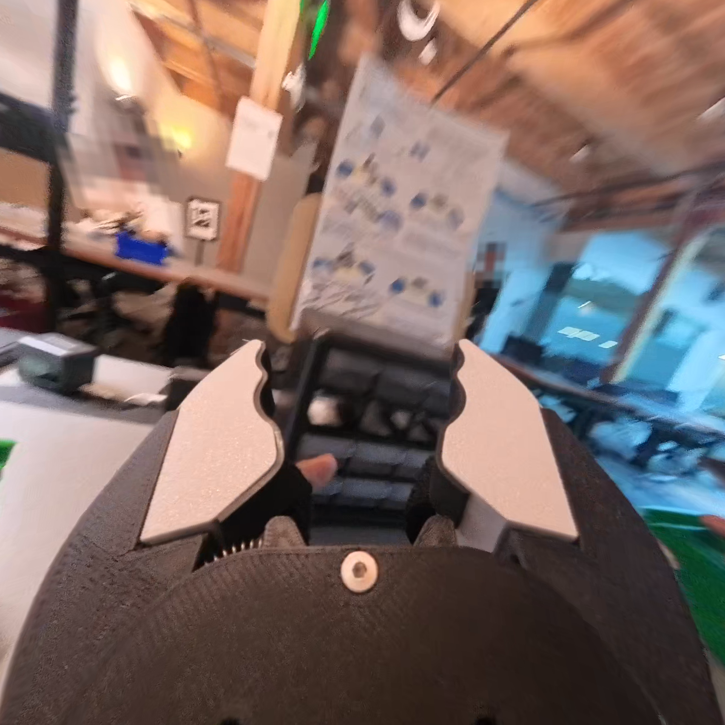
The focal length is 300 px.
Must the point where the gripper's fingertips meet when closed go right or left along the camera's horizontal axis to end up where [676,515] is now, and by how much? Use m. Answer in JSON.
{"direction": "right", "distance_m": 0.477}

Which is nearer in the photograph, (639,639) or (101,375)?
(639,639)

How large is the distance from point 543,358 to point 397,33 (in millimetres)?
3680

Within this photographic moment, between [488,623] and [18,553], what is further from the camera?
[18,553]

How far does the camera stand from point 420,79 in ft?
11.460

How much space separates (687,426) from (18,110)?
495.2 cm

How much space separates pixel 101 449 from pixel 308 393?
0.837 feet

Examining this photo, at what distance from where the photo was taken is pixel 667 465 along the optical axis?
139.57 inches

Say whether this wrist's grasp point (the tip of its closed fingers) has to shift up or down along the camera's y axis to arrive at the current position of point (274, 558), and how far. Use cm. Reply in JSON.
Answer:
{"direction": "down", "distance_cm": 4.3}

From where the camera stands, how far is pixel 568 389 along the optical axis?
2.373 m

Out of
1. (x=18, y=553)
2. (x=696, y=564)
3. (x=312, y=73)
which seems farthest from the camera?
(x=312, y=73)

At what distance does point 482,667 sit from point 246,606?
0.034 metres

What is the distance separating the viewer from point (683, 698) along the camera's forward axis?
0.040m

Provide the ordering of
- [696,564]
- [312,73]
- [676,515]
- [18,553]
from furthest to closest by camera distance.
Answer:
[312,73] > [676,515] > [696,564] > [18,553]

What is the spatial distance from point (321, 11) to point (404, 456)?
3748 millimetres

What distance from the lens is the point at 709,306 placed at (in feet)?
14.922

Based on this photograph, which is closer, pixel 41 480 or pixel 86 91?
pixel 41 480

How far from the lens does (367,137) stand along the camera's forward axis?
19.01 inches

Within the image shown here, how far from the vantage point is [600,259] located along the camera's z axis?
4.953 metres

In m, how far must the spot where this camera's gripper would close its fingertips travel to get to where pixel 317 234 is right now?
0.380

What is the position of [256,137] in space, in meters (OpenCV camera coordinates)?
(-0.764, -1.627, 2.201)

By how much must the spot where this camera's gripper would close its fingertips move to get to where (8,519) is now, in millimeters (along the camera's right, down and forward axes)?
(-280, 134, 97)

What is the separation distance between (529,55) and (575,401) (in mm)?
2937

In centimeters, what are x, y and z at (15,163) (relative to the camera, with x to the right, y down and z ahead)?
(-144.4, -82.8, 126.6)

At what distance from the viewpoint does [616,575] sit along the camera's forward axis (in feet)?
0.171

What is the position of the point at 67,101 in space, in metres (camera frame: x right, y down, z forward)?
(-0.953, -0.841, 0.981)

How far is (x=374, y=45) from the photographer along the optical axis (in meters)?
3.273
